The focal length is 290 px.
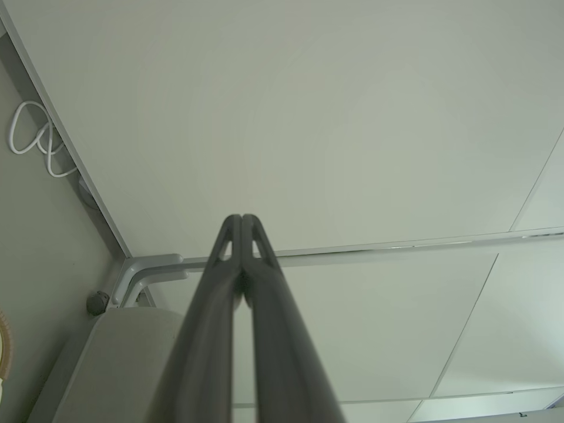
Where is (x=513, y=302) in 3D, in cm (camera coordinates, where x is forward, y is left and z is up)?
(111.3, -83.9, -32.9)

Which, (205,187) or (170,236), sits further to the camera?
(170,236)

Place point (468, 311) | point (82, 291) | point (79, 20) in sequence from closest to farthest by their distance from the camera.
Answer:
point (79, 20) → point (82, 291) → point (468, 311)

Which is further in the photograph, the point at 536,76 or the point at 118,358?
the point at 536,76

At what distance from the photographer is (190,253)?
0.902m

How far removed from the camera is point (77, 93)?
0.572 m

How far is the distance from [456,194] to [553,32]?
40.1 centimetres

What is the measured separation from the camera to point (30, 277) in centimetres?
57.3

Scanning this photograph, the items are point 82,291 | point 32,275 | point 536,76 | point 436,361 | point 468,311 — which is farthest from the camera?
point 436,361

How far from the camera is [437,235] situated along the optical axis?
91.8 centimetres

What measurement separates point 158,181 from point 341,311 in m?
0.817

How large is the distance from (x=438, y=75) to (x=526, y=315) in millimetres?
1067

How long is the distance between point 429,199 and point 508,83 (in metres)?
0.318

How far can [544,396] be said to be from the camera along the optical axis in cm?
157.4

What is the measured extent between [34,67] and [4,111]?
4.64 inches

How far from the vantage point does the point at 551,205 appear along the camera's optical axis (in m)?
0.873

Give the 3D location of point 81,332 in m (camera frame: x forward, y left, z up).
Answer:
(0.618, 0.462, -0.283)

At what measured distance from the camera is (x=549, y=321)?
3.967 ft

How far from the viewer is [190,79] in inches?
22.89

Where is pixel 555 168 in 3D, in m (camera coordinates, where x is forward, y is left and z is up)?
(0.794, -0.714, 0.112)

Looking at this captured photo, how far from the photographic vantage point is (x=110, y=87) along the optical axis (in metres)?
0.572

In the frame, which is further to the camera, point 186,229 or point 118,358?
point 186,229

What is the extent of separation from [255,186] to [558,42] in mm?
711
